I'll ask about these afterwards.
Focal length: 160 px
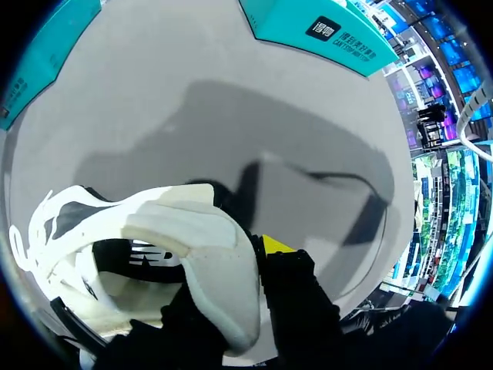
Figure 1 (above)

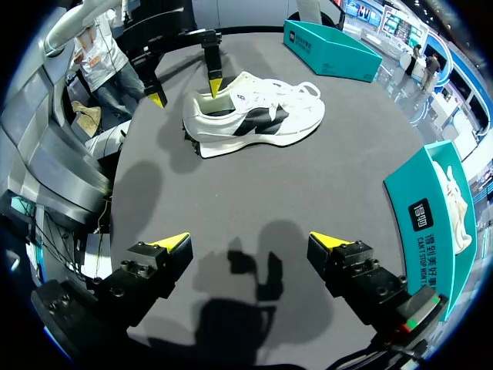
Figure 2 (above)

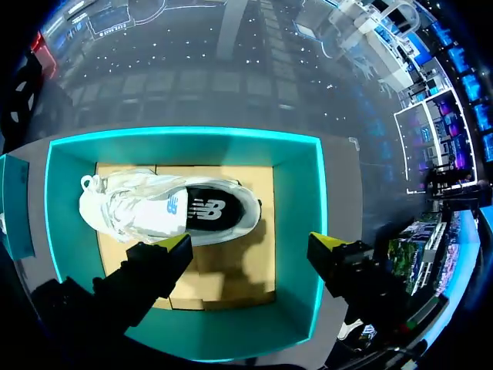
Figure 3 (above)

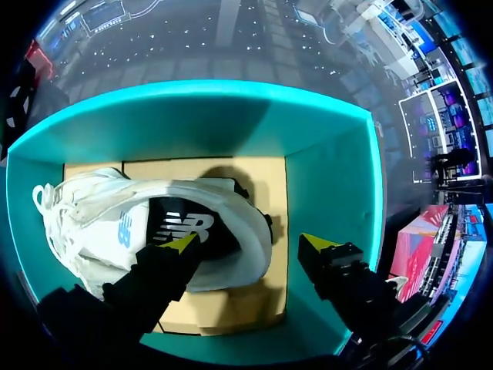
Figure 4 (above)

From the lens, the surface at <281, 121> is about 9.2 cm away.
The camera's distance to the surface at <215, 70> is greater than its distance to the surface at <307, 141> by 6.9 cm.
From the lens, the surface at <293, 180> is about 19.1 cm away.
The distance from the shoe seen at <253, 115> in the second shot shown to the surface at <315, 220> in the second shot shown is 20.1 cm.
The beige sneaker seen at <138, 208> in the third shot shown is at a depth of 15.2 cm.
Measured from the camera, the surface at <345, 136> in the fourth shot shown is 10.6 cm away.
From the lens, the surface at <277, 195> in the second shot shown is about 27.4 cm away.
